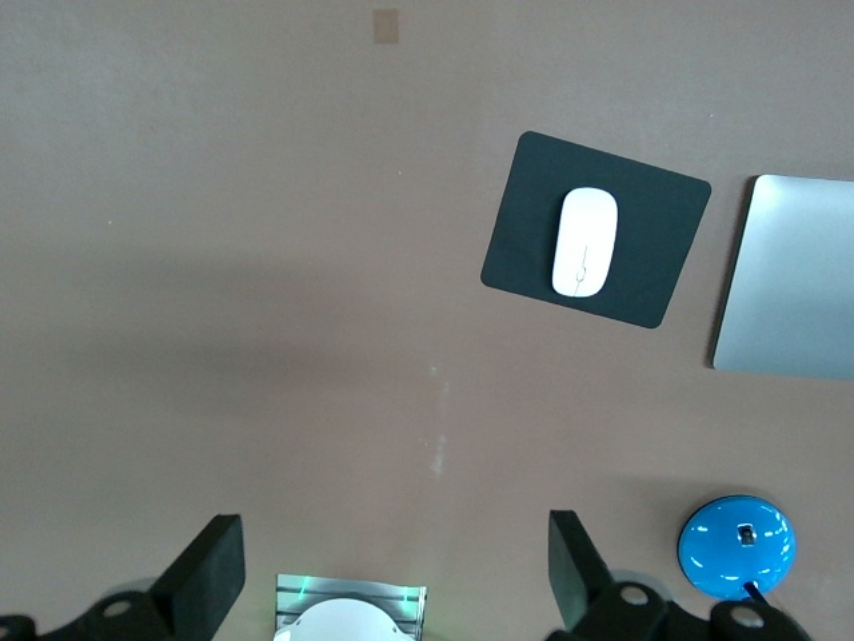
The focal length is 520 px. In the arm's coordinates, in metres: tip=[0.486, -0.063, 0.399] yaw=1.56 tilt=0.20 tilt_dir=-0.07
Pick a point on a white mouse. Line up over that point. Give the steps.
White mouse: at (586, 242)
Going straight down, the gripper lands at: (425, 275)
Error right in the picture: about 0.165 m
Error up in the picture: about 0.036 m
Picture right, in the arm's axes = (cos(yaw), sin(yaw)) = (cos(1.56), sin(1.56)) = (0.011, 1.000)
Picture up, in the arm's axes = (-sin(yaw), cos(yaw)) = (-1.000, 0.011)
Move = error right * picture right + error up * picture up = 0.165 * (0.011, 1.000) + 0.036 * (-1.000, 0.011) = (-0.034, 0.165) m
New position = tip + move = (0.486, -0.063) + (-0.034, 0.165) = (0.452, 0.102) m
Distance to move = sqrt((-0.034)^2 + 0.165^2) = 0.168 m
Lined up before the move (within 0.02 m)? 0.168 >= 0.02, so no
